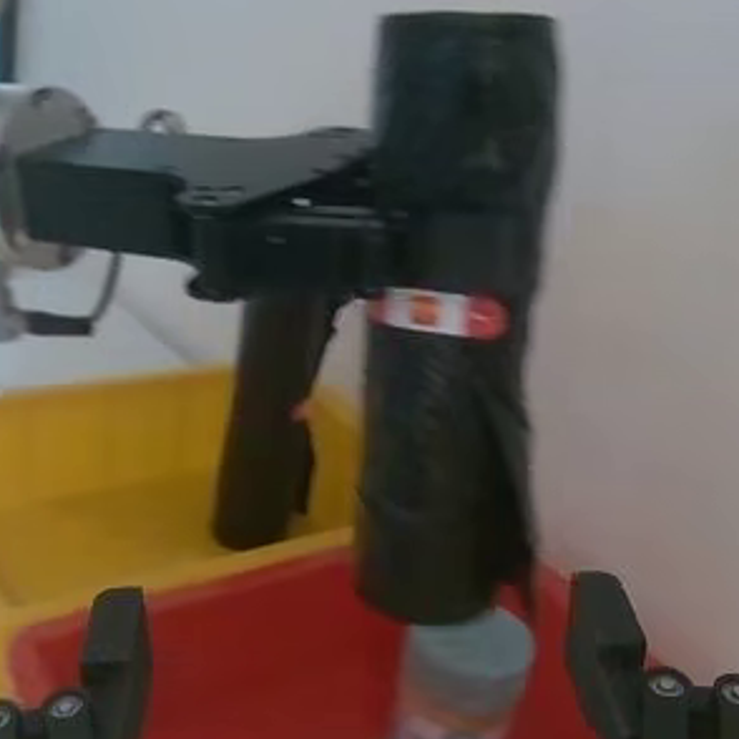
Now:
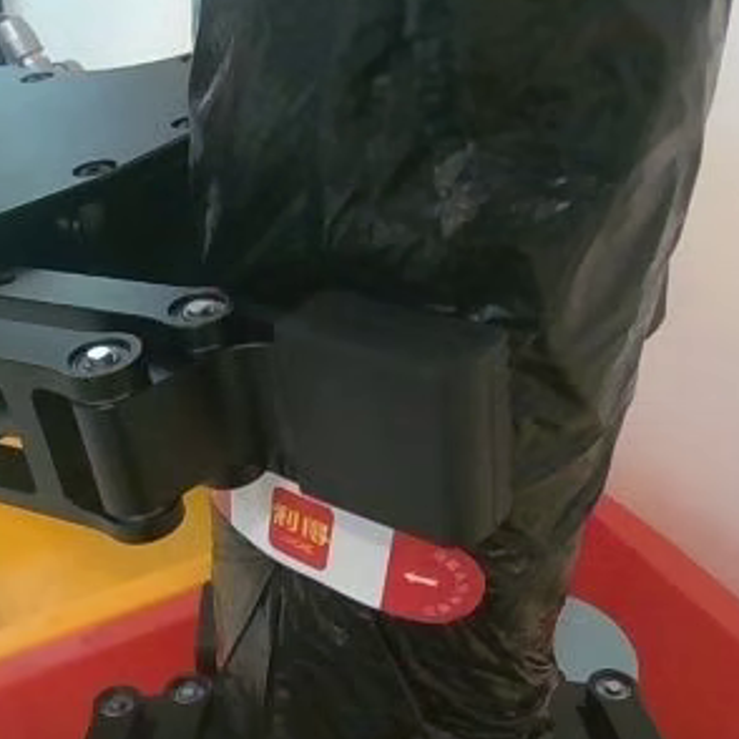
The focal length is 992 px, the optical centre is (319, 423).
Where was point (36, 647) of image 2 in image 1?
[90, 606]
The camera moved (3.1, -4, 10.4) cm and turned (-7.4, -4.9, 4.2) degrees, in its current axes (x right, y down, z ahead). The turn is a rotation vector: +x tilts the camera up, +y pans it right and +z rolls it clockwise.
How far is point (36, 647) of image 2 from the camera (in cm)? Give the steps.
In image 1: (90, 606)
Lens distortion: small
Corrected for the turn = (90, 606) rotated by (7.4, 4.9, -4.2) degrees = (190, 487)
Parallax in y = 487 - 647 = -160 px
Pixels from centre = 487 - 423 = 64 px
Depth = (focal length · move down - pixels from centre · move ahead) / parallax = (992 · (-4) - 64 · 10.4) / (-160) = (-3968 - 665.6) / (-160) = -4633.6 / (-160) = 29.0 cm
